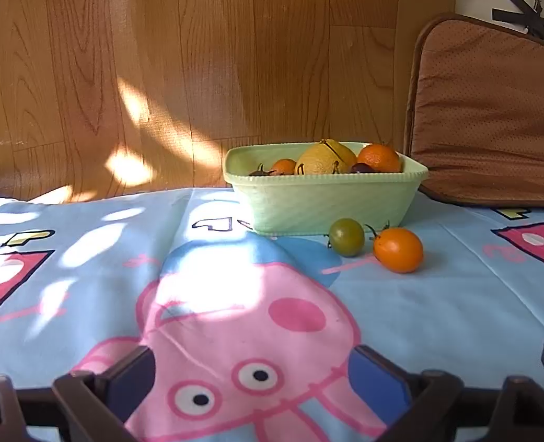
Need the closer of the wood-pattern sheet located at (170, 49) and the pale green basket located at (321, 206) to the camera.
the pale green basket
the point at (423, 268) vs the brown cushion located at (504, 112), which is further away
the brown cushion located at (504, 112)
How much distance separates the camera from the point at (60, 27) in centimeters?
41.3 cm
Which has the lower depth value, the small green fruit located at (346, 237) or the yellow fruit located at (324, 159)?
the small green fruit
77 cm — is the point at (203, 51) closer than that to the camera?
yes
